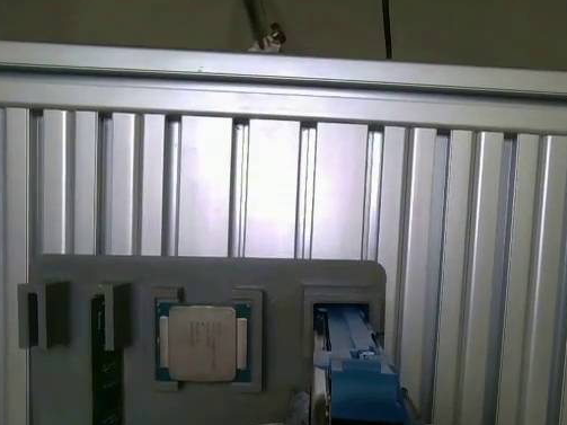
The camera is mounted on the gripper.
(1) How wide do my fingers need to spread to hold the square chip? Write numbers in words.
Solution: Four centimetres.
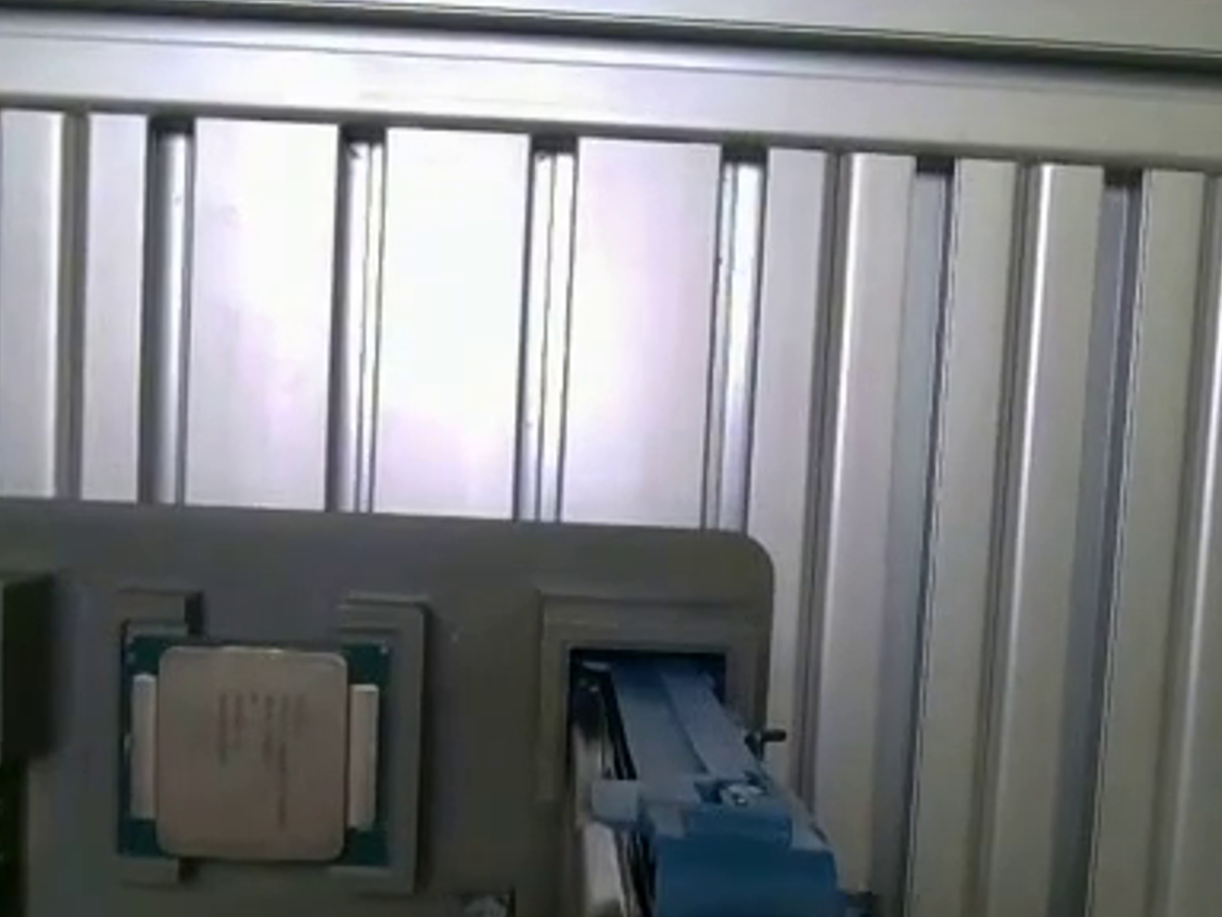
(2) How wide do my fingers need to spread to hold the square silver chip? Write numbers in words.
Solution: Four centimetres.
